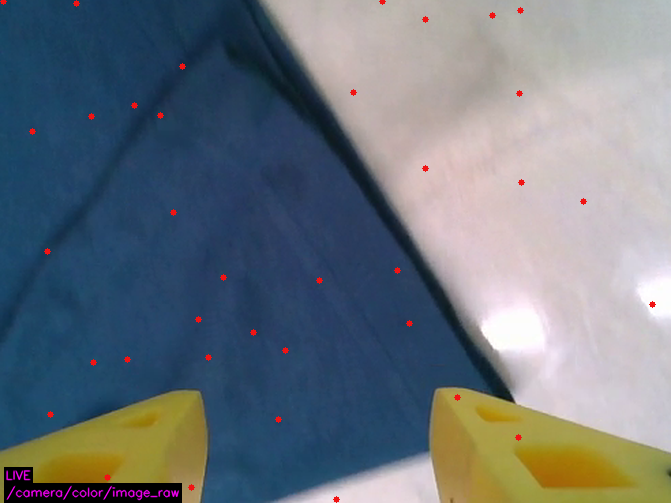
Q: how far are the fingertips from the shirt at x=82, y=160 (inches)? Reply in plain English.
Distance is 4.1 inches.
